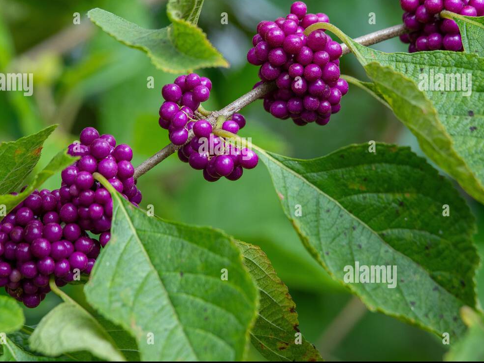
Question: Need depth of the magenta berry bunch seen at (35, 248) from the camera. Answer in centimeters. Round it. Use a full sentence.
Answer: The depth of the magenta berry bunch seen at (35, 248) is 24 centimeters.

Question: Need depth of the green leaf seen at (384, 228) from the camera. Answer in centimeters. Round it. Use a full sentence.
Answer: The depth of the green leaf seen at (384, 228) is 24 centimeters.

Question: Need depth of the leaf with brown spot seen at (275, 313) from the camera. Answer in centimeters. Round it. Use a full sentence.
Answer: The depth of the leaf with brown spot seen at (275, 313) is 25 centimeters.

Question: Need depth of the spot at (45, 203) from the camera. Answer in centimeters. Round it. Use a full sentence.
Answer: The depth of the spot at (45, 203) is 25 centimeters.

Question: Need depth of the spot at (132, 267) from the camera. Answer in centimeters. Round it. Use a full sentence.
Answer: The depth of the spot at (132, 267) is 23 centimeters.

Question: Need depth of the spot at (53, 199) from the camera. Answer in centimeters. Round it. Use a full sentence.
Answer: The depth of the spot at (53, 199) is 25 centimeters.

